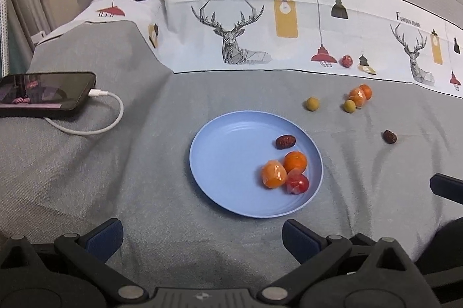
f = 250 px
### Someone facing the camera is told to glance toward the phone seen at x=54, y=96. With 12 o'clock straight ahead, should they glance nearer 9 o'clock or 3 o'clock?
3 o'clock

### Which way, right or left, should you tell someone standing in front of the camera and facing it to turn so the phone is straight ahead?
right

